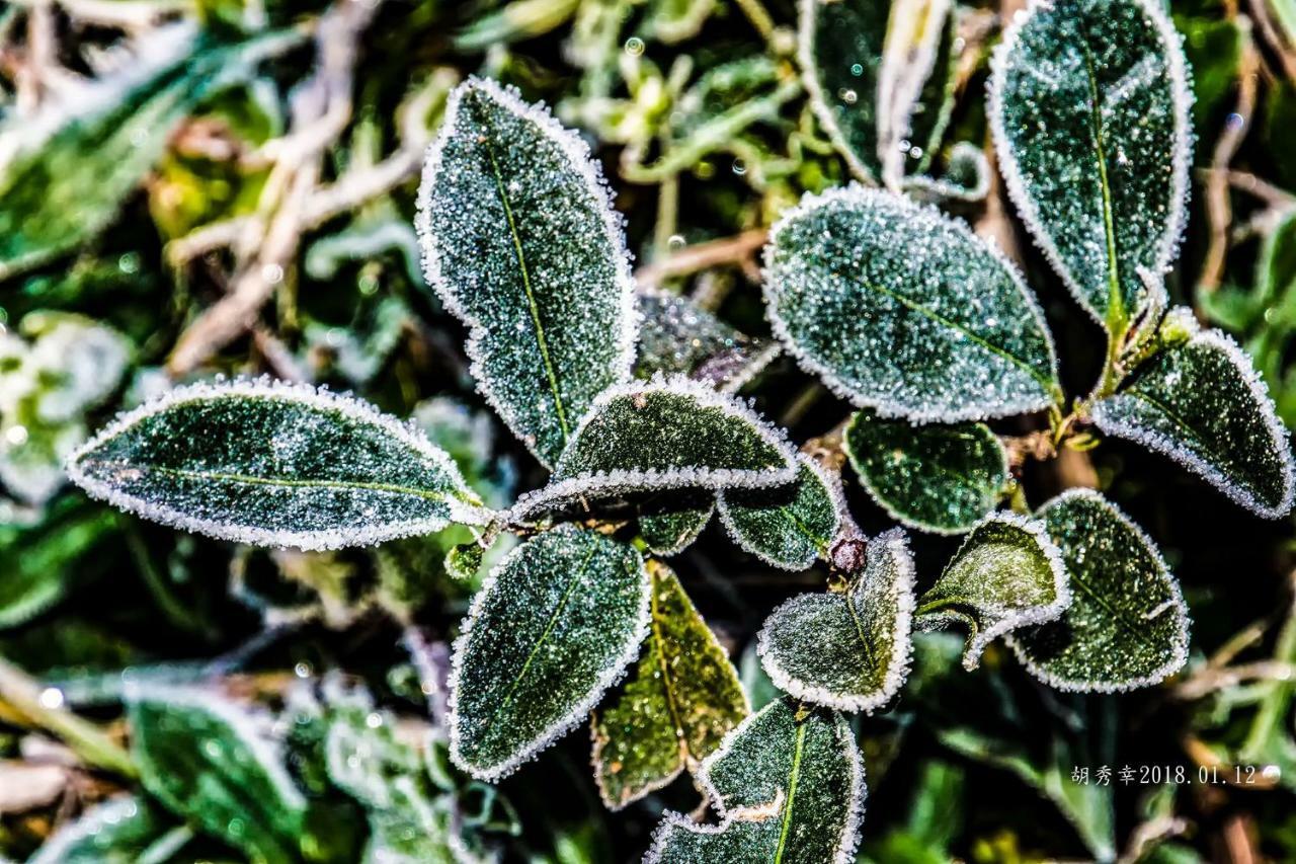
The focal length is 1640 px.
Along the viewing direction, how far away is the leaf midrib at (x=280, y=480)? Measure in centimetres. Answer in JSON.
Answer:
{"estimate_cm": 16.7}
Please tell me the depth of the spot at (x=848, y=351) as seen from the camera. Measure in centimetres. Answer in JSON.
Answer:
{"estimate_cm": 18.1}
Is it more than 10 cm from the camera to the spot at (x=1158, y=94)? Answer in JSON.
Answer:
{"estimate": true}
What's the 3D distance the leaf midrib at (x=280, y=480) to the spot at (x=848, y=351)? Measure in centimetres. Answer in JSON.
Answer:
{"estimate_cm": 6.3}
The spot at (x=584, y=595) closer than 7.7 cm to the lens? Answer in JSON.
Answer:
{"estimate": false}
